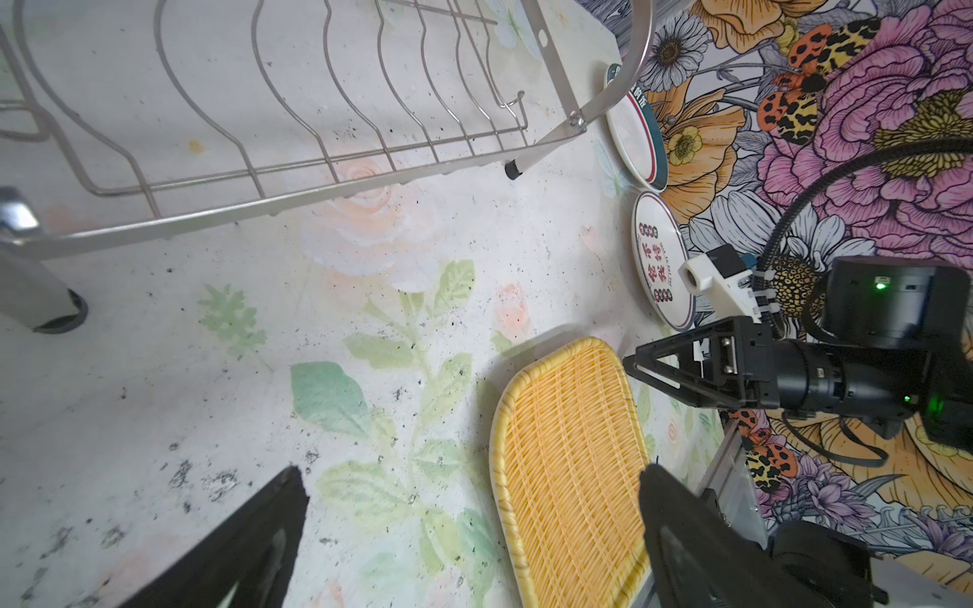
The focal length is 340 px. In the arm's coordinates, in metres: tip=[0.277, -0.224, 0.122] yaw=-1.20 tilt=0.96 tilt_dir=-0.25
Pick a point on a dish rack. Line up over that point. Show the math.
Dish rack: at (309, 115)
Where the gripper would land: (334, 442)
Error right in the picture ≈ -0.033 m
Error up in the picture ≈ 0.179 m
Picture right, in the arm's axes = (cos(yaw), sin(yaw)) = (cos(-1.20), sin(-1.20)) = (0.362, -0.932)
Picture up, in the arm's axes = (-sin(yaw), cos(yaw)) = (0.932, 0.362)
Move = error right × picture right + error up × picture up = -0.033 × (0.362, -0.932) + 0.179 × (0.932, 0.362) = (0.155, 0.096) m
Goal = tip + move = (0.277, -0.224) + (0.155, 0.096) = (0.432, -0.128) m
Distance to move = √(0.155² + 0.096²) = 0.182 m
Lined up to begin with (within 0.02 m)? 0.182 ≥ 0.02, so no
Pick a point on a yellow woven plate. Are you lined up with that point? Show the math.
Yellow woven plate: at (569, 457)
Where the gripper would land: (334, 442)
Error right in the picture ≈ 0.197 m
Error up in the picture ≈ -0.027 m
Picture right, in the arm's axes = (cos(yaw), sin(yaw)) = (cos(-1.20), sin(-1.20)) = (0.362, -0.932)
Picture up, in the arm's axes = (-sin(yaw), cos(yaw)) = (0.932, 0.362)
Move = error right × picture right + error up × picture up = 0.197 × (0.362, -0.932) + (-0.027) × (0.932, 0.362) = (0.046, -0.193) m
Goal = tip + move = (0.277, -0.224) + (0.046, -0.193) = (0.323, -0.417) m
Distance to move = √(0.046² + (-0.193)²) = 0.198 m
Lined up (within 0.02 m)? 0.198 ≥ 0.02, so no
